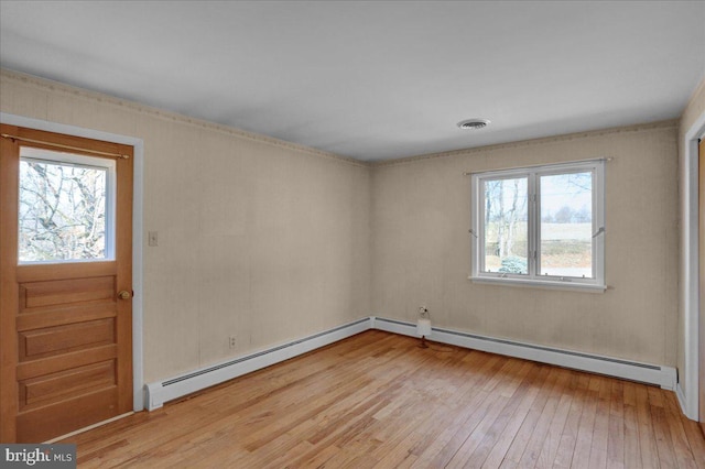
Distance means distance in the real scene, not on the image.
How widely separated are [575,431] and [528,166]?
2.62m

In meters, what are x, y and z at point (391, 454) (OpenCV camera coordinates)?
(0.25, 1.42, 2.29)

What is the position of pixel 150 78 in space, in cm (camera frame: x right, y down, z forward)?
(-135, -104, 237)

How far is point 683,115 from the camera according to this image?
299 cm

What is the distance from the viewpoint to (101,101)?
2.66 metres

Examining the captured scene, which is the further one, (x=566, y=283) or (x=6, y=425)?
(x=566, y=283)

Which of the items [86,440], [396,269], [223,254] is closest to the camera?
[86,440]

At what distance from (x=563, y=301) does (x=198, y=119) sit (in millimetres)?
4087

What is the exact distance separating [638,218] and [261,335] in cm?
392

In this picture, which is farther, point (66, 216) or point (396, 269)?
point (396, 269)

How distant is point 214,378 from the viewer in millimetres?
3301

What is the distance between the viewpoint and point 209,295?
3.32m

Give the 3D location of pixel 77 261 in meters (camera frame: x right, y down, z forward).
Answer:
(-1.98, 0.19, 2.57)

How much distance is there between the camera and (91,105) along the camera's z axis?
2.61 meters

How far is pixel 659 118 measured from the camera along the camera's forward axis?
10.4ft

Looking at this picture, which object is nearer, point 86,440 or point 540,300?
point 86,440

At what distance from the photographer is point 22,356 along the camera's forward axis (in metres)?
2.34

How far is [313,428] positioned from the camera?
2.59 m

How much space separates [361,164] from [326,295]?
1.97 m

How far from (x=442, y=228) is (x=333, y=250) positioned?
1464 mm

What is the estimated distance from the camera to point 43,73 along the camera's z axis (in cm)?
229

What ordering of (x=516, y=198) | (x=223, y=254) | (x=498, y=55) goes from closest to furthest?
(x=498, y=55) → (x=223, y=254) → (x=516, y=198)

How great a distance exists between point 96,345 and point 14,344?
470 mm
